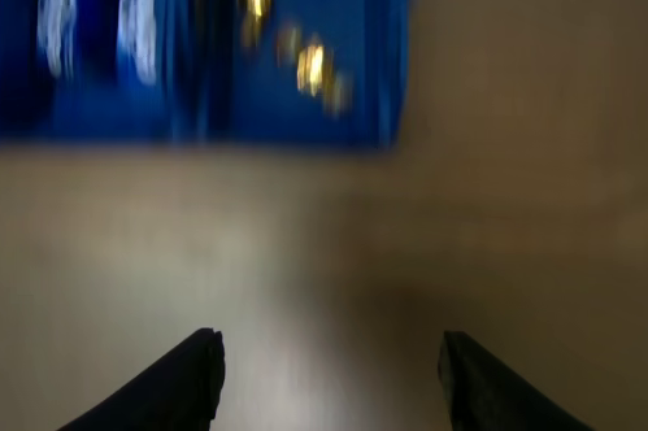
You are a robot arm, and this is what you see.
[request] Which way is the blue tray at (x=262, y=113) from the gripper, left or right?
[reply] left
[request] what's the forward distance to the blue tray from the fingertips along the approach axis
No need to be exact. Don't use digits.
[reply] seventeen centimetres
